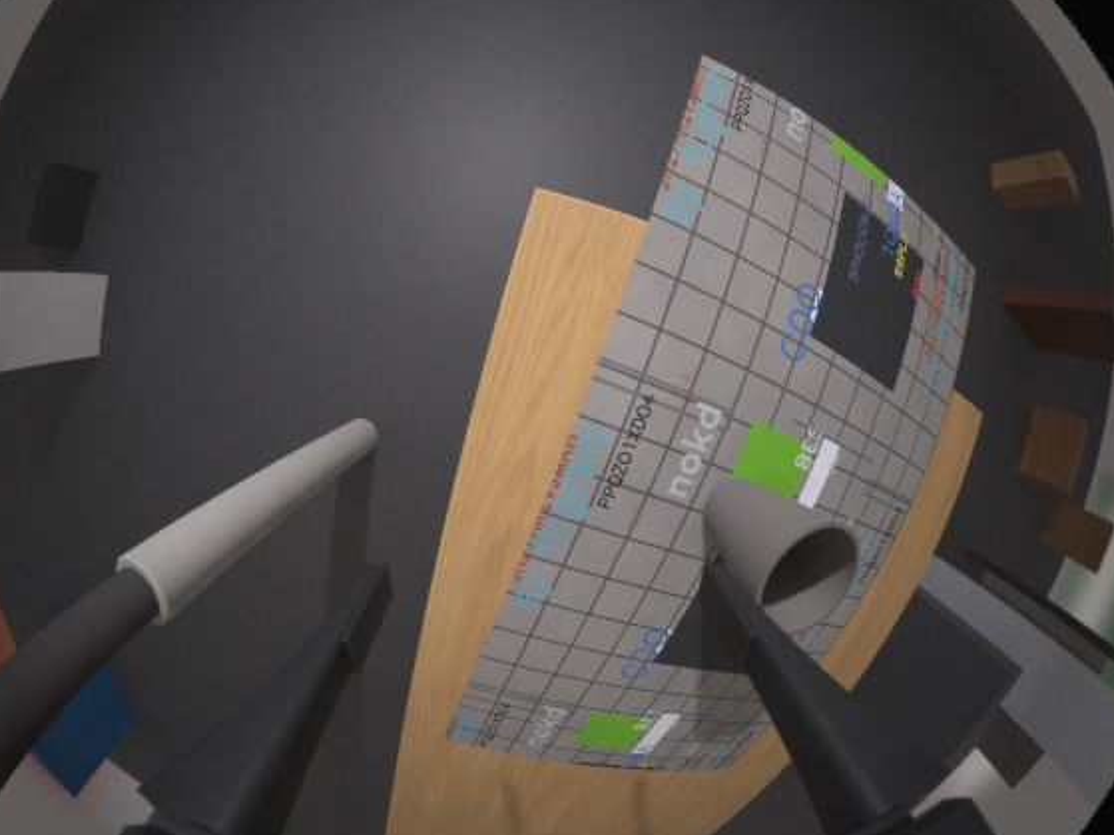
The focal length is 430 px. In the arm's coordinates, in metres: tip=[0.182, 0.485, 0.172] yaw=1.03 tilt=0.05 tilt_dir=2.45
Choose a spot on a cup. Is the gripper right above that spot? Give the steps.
Cup: pixel (766, 535)
Where the gripper would land: (536, 453)
Gap right in the picture ≈ 0.127 m
Gap up in the picture ≈ -0.022 m
Picture right, in the arm's axes = (cos(yaw), sin(yaw)) = (cos(1.03), sin(1.03)) = (0.515, 0.857)
Picture up, in the arm's axes = (-sin(yaw), cos(yaw)) = (-0.857, 0.515)
Move = gap right × picture right + gap up × picture up = 0.127 × (0.515, 0.857) + (-0.022) × (-0.857, 0.515) = (0.084, 0.098) m
Goal = tip + move = (0.182, 0.485) + (0.084, 0.098) = (0.266, 0.583) m
Distance to move = √(0.084² + 0.098²) = 0.129 m
Lined up (within 0.02 m)? 0.129 ≥ 0.02, so no
